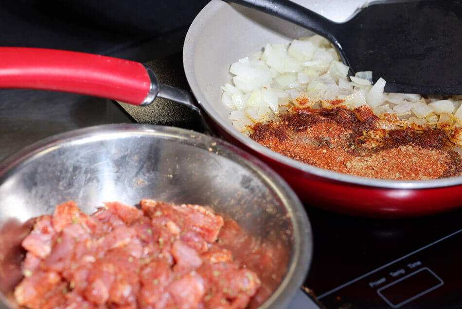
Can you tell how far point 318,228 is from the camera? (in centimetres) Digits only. 37.7
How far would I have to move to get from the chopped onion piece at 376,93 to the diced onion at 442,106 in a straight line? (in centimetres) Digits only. 4.7
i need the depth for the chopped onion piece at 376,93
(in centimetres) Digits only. 46.0
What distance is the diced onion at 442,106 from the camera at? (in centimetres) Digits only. 45.4
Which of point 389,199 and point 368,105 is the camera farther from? point 368,105
